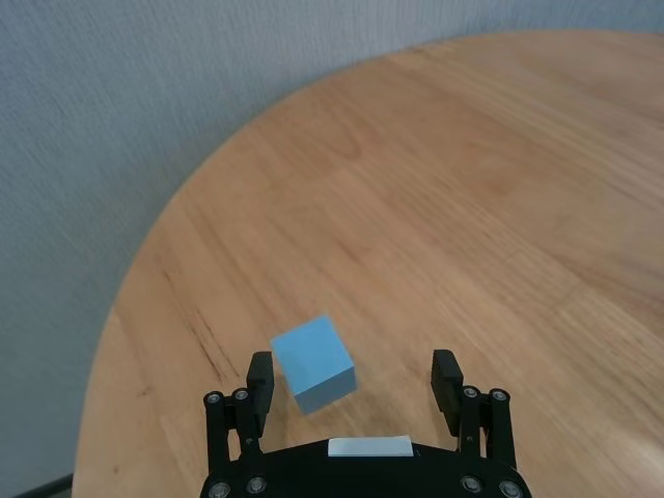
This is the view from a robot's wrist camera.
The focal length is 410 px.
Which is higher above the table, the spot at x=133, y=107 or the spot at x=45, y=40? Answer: The spot at x=45, y=40.
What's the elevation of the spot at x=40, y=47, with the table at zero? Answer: 8.0cm.
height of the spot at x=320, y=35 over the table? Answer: 3.4cm.
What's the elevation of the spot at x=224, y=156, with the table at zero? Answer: 0.0cm.
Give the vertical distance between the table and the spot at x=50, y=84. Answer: 5.4cm.
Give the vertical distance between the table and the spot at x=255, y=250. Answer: 0.0cm.
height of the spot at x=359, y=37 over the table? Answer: 2.2cm.
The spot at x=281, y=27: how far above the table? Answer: 4.9cm.
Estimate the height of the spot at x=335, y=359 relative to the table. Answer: 3.0cm.
